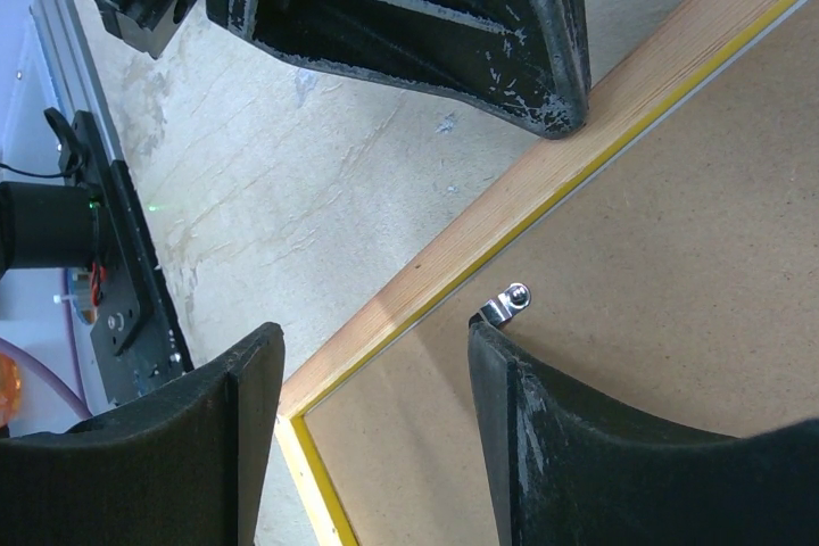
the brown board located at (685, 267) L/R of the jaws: right
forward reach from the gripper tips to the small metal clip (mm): 5
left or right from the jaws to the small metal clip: right
